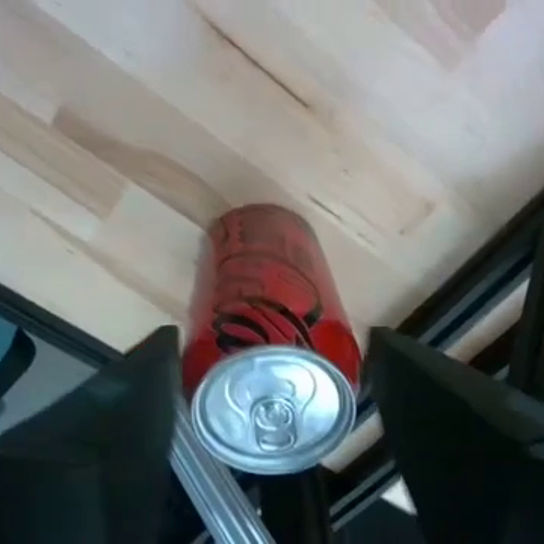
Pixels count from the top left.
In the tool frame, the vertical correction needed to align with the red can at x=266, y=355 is 23 millimeters down.
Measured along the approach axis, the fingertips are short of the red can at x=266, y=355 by 37 millimeters.
